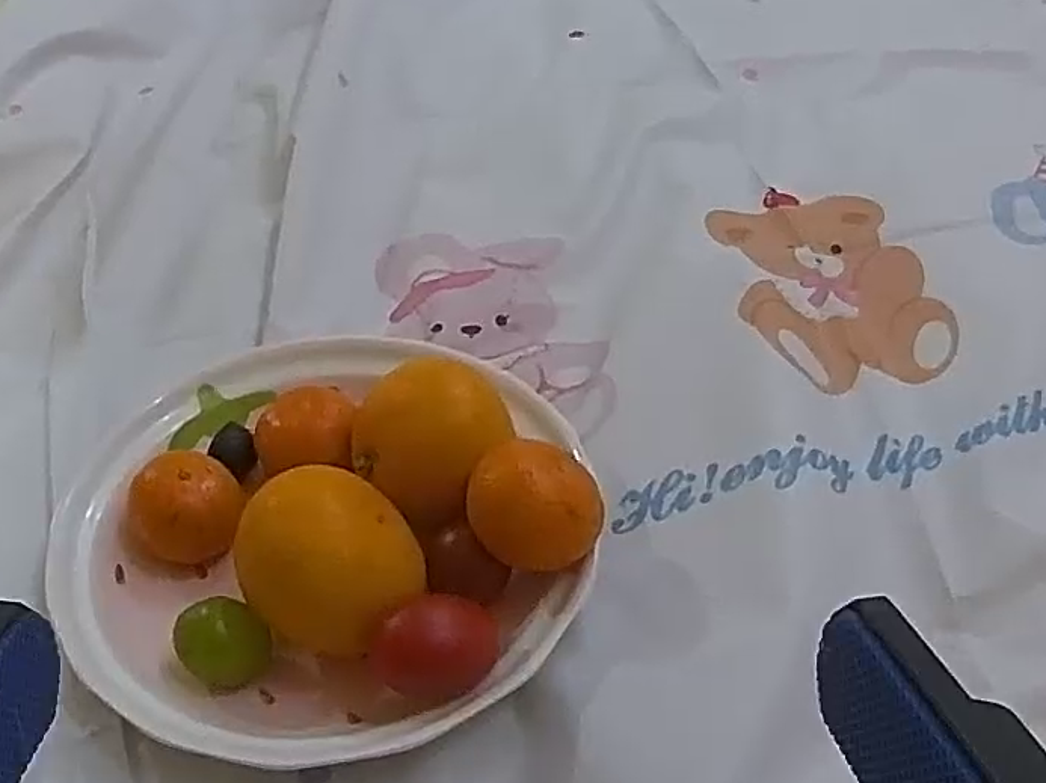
Query: Which is physically smaller: the red tomato at (436,644), or the large orange at (326,555)?
Result: the red tomato
Query: Tell me the move, in the camera's own directions (left/right, up/down, forward/back), that brings the plate at (310,712) to where the large orange at (326,555) is.
Result: 8 mm to the right, 55 mm up, 7 mm back
